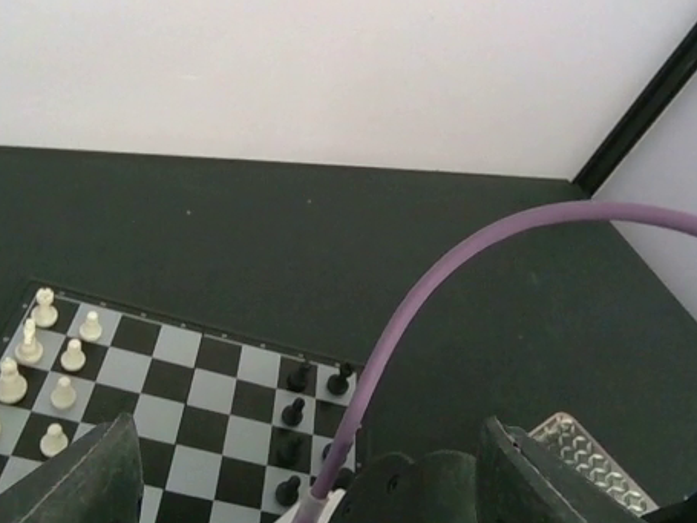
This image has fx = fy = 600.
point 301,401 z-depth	432 mm.
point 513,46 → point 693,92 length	291 mm.
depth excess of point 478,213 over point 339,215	104 mm.
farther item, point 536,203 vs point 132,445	Point 536,203.
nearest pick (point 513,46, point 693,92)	Point 513,46.
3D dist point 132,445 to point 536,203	802 mm.
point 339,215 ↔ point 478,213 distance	201 mm.
